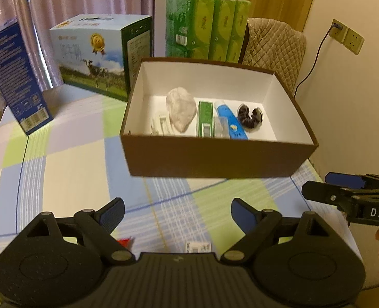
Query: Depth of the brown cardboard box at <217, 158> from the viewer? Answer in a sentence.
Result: From the lens, the brown cardboard box at <217, 158> is about 308 mm away.
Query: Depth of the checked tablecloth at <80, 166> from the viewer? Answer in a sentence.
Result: From the lens, the checked tablecloth at <80, 166> is about 345 mm away.
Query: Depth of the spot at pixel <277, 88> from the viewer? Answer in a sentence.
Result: From the lens, the spot at pixel <277, 88> is about 430 mm away.
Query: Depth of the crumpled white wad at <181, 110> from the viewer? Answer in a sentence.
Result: From the lens, the crumpled white wad at <181, 110> is about 396 mm away.
